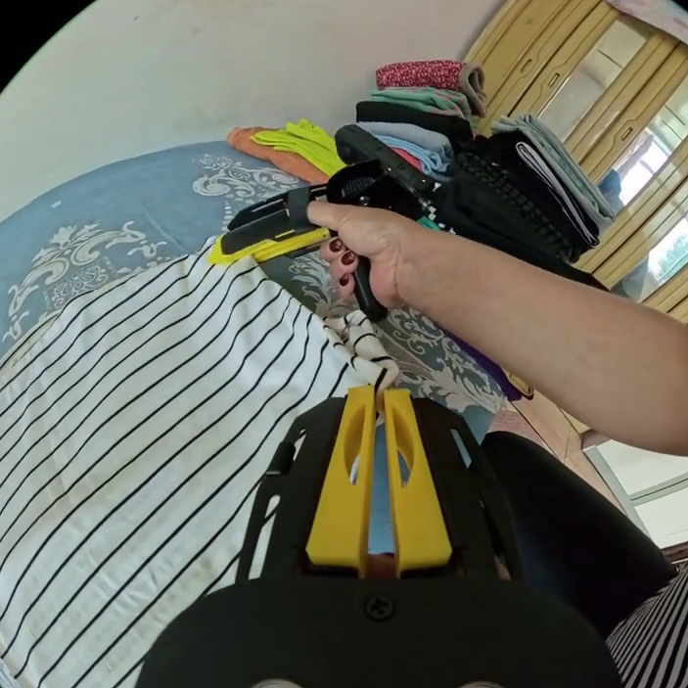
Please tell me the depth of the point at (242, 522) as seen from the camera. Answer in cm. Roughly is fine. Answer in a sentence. The distance between the lens and the point at (242, 522) is 19 cm.
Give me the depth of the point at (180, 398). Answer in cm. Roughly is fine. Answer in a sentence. The point at (180, 398) lies at roughly 25 cm from the camera.
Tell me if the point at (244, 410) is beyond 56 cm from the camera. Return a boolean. False
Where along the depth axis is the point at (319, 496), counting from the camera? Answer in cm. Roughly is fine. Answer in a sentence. From the lens, the point at (319, 496) is about 7 cm away.
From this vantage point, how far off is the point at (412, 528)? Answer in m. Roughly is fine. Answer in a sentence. The point at (412, 528) appears at a camera distance of 0.06 m.
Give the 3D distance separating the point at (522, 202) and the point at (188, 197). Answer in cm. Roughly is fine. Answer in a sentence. The real-world distance between the point at (522, 202) and the point at (188, 197) is approximately 82 cm.
